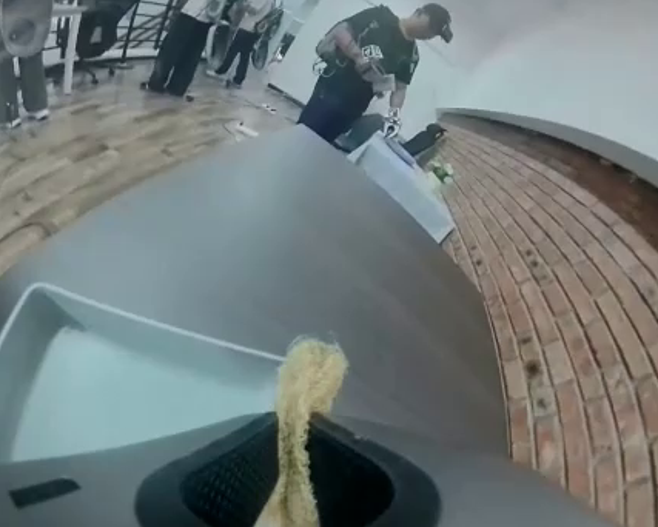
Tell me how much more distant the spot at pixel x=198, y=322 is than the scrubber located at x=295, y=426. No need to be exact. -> 7 cm
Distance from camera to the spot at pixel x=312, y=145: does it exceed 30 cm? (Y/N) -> Y
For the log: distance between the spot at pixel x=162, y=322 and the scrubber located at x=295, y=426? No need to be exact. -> 12 cm
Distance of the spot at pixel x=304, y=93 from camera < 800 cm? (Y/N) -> Y
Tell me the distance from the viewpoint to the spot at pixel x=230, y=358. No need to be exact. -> 13 cm
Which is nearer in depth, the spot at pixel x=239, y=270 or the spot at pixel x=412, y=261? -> the spot at pixel x=239, y=270
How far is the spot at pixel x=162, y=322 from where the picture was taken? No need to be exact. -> 14 cm
